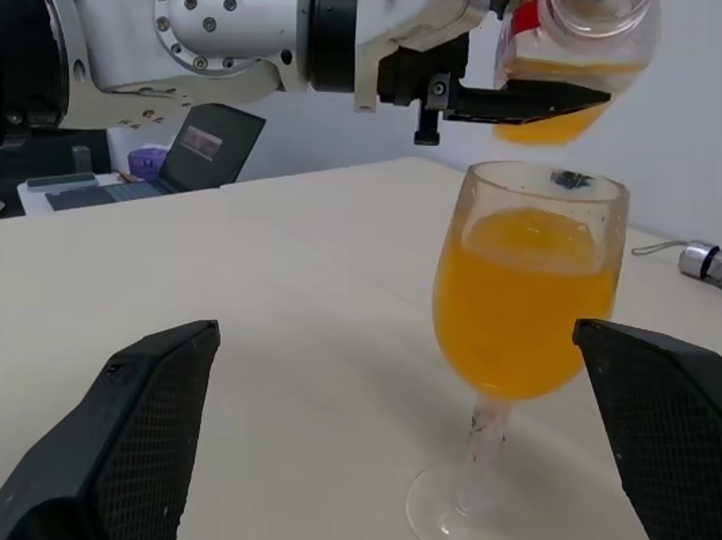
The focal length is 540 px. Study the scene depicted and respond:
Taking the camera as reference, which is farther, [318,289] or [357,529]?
[318,289]

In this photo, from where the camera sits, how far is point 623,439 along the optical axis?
87 mm

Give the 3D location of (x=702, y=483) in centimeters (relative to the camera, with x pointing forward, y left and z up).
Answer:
(6.7, -4.3, -2.7)

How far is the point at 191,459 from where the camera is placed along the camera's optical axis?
8.4 centimetres

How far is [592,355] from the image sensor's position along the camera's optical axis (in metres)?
0.099

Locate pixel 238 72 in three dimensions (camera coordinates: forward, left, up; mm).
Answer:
(250, 57, 93)

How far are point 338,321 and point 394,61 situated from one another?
243 mm

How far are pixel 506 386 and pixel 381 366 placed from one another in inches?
7.12

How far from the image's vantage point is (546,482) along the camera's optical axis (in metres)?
0.292

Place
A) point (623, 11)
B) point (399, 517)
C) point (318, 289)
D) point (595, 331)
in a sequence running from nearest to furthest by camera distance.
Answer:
point (595, 331) → point (623, 11) → point (399, 517) → point (318, 289)

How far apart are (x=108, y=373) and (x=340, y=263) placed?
472 mm

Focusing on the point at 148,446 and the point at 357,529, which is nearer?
the point at 148,446

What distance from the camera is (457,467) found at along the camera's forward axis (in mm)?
300

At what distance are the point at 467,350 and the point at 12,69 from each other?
0.713ft

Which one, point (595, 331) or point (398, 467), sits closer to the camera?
point (595, 331)

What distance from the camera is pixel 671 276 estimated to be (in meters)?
0.556

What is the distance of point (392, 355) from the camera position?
0.398m

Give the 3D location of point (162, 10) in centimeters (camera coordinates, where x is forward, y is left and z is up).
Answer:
(23.6, 8.8, 11.6)

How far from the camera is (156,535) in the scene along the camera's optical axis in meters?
0.069

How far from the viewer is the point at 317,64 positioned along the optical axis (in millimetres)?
252

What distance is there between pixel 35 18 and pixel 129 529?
0.764 feet

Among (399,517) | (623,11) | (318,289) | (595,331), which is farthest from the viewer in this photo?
(318,289)

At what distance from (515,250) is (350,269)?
1.133 ft
